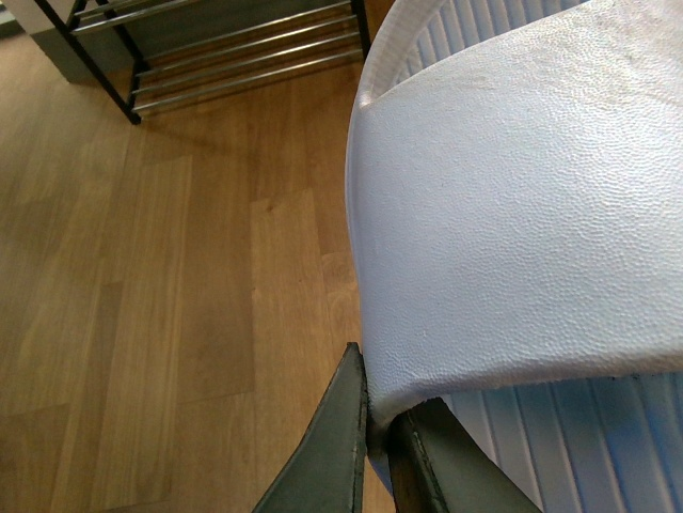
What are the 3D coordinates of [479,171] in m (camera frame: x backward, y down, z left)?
(-0.075, -0.016, -0.025)

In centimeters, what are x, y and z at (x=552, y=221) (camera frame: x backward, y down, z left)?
(-6.5, -0.6, -3.3)

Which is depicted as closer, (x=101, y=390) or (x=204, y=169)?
(x=101, y=390)

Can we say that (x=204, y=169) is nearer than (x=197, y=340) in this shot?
No

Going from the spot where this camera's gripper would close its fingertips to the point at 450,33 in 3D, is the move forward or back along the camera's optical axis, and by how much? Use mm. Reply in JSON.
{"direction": "forward", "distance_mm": 28}

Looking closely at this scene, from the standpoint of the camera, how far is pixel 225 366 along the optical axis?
2.030ft

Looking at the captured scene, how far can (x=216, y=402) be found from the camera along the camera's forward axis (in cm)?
59.6

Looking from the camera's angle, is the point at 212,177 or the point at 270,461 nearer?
the point at 270,461

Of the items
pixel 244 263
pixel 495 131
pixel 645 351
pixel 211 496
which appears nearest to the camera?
pixel 645 351

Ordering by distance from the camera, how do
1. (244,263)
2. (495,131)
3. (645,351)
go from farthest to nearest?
1. (244,263)
2. (495,131)
3. (645,351)

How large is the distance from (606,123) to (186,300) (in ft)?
2.269

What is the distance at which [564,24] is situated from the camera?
8.4cm

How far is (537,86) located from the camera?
78mm

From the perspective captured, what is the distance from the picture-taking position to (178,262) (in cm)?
73.0

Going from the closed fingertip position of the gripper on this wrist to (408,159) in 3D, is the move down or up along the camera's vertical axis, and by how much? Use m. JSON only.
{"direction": "up", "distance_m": 0.043}

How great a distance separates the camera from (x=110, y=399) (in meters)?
0.633

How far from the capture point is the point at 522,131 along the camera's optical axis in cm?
7.5

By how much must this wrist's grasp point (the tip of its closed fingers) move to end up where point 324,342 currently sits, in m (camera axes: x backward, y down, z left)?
(-0.506, 0.093, 0.031)

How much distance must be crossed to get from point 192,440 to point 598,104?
2.050 feet

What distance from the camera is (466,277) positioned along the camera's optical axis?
0.069m

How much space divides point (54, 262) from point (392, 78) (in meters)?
0.864

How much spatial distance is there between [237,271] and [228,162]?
0.834 ft

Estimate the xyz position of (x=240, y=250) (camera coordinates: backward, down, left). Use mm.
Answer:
(-715, -19, 169)

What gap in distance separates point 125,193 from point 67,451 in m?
0.474

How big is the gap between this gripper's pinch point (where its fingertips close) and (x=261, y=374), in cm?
53.4

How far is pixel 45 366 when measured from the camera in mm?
684
